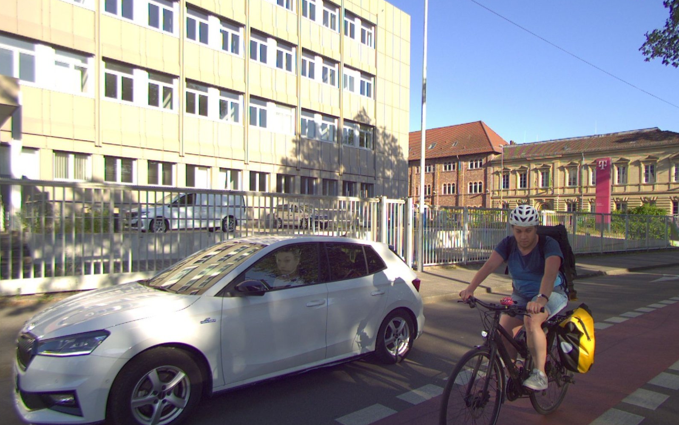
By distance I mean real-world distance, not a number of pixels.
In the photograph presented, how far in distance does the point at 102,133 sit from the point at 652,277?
85.3ft

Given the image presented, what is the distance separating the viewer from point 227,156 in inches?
1150

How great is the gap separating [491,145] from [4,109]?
5825 cm

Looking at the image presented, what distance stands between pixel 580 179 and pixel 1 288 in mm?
58476

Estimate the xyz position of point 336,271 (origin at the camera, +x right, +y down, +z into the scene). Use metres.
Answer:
(-0.04, 0.67, 4.96)

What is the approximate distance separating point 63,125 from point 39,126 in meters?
1.03

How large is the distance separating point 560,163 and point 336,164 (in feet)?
113

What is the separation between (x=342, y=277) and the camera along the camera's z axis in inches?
190

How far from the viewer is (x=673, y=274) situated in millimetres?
13209

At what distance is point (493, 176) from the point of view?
61213 mm

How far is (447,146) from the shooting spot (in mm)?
67743

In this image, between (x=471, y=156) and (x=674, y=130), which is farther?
(x=471, y=156)

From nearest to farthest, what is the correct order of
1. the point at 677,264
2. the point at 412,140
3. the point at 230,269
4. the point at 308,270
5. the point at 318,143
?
1. the point at 230,269
2. the point at 308,270
3. the point at 677,264
4. the point at 318,143
5. the point at 412,140

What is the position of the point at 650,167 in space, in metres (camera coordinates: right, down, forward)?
(39.85, -5.50, 53.33)

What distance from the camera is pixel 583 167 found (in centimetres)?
5259

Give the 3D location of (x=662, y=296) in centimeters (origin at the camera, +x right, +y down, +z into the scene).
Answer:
(684, 171, 875)

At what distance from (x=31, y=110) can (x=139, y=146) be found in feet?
17.2

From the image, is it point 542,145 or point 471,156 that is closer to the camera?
point 542,145

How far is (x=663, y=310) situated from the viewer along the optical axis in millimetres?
7239

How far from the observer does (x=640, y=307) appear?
7.59 meters

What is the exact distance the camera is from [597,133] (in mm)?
55511

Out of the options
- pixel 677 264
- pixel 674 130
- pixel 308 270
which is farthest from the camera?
pixel 674 130

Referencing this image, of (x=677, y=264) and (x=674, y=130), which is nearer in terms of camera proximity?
(x=677, y=264)
